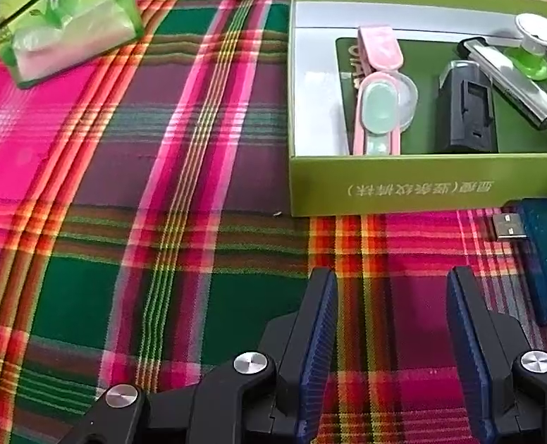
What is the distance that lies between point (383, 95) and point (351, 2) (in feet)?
0.376

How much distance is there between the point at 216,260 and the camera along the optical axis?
0.558 ft

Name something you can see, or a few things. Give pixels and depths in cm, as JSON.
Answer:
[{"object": "green box", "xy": [459, 182], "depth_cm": 15.6}]

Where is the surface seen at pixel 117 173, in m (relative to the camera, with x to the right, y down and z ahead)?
(-0.076, -0.021, 0.199)

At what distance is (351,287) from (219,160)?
85 mm

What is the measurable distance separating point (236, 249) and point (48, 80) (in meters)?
0.183

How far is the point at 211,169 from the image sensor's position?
0.646 feet

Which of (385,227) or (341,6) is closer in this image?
(385,227)

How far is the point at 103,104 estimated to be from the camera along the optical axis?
23.0cm

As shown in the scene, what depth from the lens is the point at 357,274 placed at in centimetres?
16.2

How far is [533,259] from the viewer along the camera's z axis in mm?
152

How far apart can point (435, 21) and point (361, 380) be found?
8.84 inches

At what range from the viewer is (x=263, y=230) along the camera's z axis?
17.6cm

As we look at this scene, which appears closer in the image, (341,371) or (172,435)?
(172,435)

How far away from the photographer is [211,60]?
0.797 ft

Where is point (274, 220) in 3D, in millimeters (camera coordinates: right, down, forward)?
(0, 0, 178)

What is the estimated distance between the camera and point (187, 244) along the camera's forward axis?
0.576ft

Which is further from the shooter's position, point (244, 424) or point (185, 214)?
point (185, 214)
